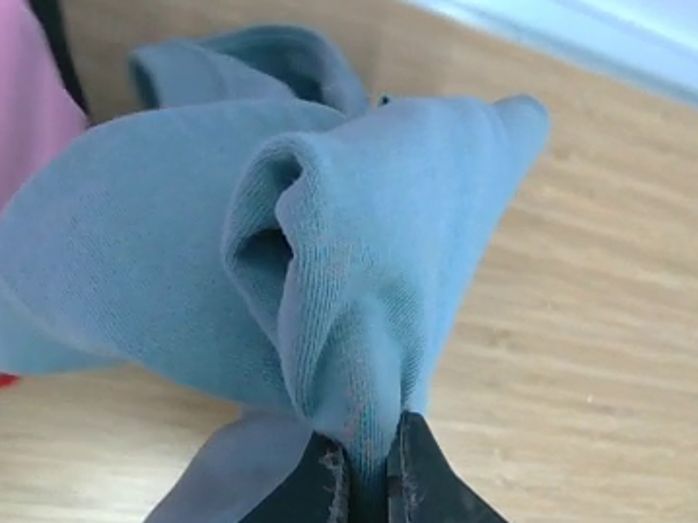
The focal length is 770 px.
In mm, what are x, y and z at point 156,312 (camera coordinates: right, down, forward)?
(-43, 12, 173)

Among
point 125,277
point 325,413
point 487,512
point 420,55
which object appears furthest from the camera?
point 420,55

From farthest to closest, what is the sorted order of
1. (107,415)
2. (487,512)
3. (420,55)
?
1. (420,55)
2. (107,415)
3. (487,512)

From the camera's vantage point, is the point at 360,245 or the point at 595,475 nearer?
the point at 360,245

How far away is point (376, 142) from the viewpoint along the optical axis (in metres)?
0.160

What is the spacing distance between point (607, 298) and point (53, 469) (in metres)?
0.319

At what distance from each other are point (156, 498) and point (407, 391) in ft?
0.874

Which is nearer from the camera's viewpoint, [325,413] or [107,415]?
[325,413]

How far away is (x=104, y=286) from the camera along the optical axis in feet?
0.580

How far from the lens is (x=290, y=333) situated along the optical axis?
0.447 feet

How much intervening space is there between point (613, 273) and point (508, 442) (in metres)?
0.121

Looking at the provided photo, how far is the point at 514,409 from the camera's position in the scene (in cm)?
43.4

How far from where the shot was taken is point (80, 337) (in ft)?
0.592

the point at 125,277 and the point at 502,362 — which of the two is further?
the point at 502,362

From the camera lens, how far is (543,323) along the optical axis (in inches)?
17.27

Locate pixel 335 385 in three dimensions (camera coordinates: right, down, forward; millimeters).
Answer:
(-2, 22, 133)

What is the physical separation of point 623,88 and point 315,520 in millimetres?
424

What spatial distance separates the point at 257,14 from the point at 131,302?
0.809 feet

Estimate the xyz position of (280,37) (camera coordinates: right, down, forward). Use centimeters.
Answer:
(-3.1, -10.3, 36.6)

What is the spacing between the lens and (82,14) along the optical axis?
0.360 meters

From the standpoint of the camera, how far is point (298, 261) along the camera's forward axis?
0.448 feet

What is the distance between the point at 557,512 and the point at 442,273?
1.100 ft

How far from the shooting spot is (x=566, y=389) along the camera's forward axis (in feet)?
1.461
